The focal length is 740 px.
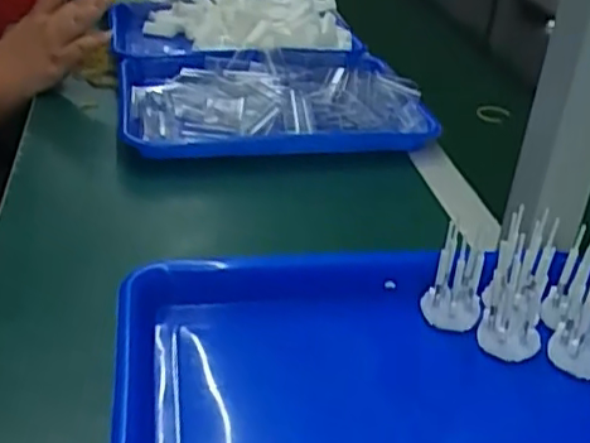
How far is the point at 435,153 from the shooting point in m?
0.790

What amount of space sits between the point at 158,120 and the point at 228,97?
0.084 metres

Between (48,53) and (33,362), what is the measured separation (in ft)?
1.538

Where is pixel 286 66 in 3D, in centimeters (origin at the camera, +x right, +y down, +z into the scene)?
(-1.0, -19.3, 91.6)

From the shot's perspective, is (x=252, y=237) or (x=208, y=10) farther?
(x=208, y=10)

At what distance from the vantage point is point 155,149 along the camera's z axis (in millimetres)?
761

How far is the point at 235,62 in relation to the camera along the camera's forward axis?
921 mm

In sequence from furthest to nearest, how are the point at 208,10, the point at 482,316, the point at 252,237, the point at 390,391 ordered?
1. the point at 208,10
2. the point at 252,237
3. the point at 390,391
4. the point at 482,316

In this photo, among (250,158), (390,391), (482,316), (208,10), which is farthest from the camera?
(208,10)

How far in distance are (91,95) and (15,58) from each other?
0.360 ft

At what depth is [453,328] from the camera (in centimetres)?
49.6

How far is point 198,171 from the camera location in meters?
0.754

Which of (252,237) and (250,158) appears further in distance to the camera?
(250,158)

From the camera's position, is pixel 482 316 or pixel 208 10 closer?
pixel 482 316

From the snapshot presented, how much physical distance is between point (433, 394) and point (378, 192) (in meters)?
0.240

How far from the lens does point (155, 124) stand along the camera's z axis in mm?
805

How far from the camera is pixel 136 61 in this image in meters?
0.901

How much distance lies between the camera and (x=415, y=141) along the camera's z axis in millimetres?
790

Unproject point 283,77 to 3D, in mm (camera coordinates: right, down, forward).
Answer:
(-15, -176, 904)

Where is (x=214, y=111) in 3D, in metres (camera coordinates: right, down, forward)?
(-0.087, -0.119, 0.797)

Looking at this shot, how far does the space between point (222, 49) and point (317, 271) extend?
540 millimetres

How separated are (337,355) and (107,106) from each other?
493 millimetres

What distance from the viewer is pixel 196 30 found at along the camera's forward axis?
1.058m
